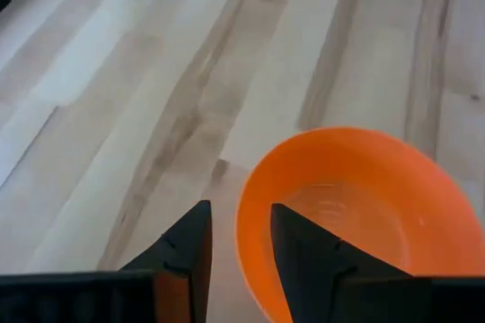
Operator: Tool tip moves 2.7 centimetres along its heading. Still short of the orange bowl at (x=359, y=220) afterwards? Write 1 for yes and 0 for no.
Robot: 1
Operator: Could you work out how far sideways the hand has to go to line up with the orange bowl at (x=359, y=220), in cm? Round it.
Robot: right: 8 centimetres
